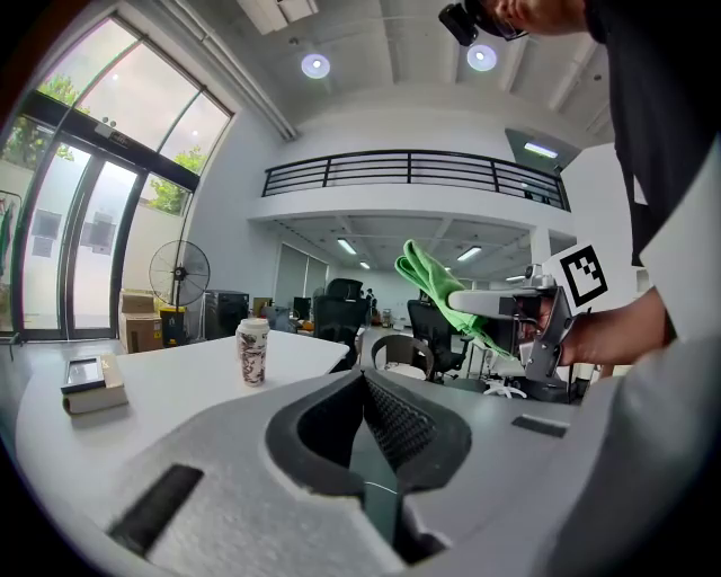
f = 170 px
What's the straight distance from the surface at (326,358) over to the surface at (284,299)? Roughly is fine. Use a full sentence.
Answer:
Measured in 3D, the distance from the surface at (326,358) to the surface at (284,299) is 4.5 m.
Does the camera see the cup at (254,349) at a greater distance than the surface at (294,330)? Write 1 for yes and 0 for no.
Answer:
0
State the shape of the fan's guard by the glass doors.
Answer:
Round
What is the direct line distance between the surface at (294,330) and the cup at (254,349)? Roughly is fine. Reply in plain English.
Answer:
Straight-line distance, the surface at (294,330) to the cup at (254,349): 1.1 m.
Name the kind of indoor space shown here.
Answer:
A high-ceilinged office or workspace
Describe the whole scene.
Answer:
A white table in a bright, high-ceilinged office holds a patterned cup with a lid and a box-like object, while a person on the right uses a hand-held gripper to hold a green cloth. Behind the table are black office chairs, a large standing fan and cardboard boxes near tall glass doors. A balcony with a black railing runs across the upper level.
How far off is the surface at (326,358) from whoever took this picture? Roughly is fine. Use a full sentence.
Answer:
The surface at (326,358) sits 0.7 m from the camera.
